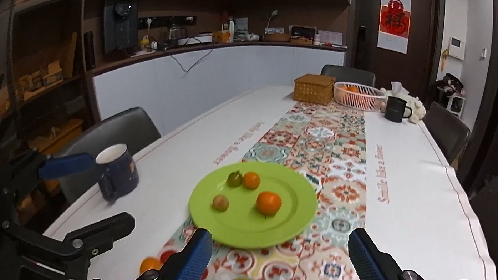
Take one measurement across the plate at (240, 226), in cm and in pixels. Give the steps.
Actual size ≈ 21.5 cm
Edges: (189, 205), (316, 205)
Size in the image = 316 - 189 = 127 px
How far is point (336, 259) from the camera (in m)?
0.294
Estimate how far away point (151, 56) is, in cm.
91.8
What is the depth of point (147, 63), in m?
0.910
